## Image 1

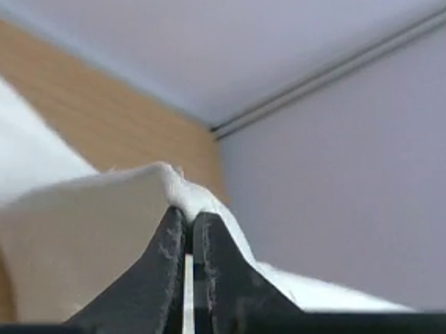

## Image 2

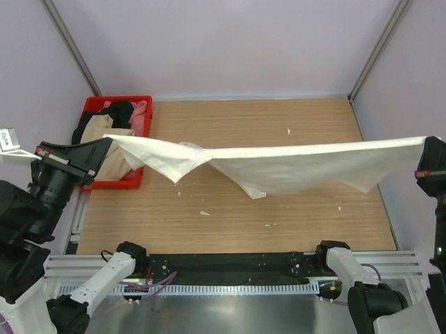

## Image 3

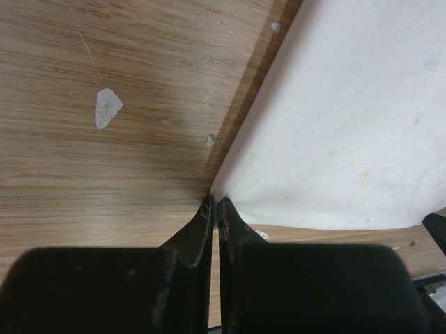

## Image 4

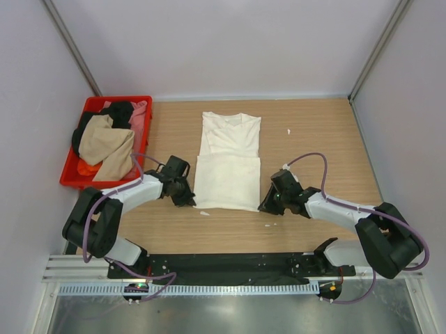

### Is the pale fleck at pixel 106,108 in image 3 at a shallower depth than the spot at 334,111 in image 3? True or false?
true

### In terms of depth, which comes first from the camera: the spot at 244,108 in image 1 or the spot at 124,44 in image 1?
It's the spot at 124,44 in image 1.

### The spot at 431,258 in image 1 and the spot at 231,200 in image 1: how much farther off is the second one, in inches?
by 10.5in

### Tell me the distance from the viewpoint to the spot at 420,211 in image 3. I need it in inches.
9.8in.

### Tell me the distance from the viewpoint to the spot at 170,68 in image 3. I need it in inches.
Somewhere near 3.9in.

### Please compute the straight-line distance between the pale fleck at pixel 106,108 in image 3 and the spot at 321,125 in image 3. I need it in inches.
It's about 4.0in.

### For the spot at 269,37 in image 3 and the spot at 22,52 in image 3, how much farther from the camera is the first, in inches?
1.0in, approximately.

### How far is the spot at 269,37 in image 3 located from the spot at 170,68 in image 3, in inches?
1.6in or so.

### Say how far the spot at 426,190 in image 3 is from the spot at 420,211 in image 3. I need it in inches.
The distance is about 1.2in.

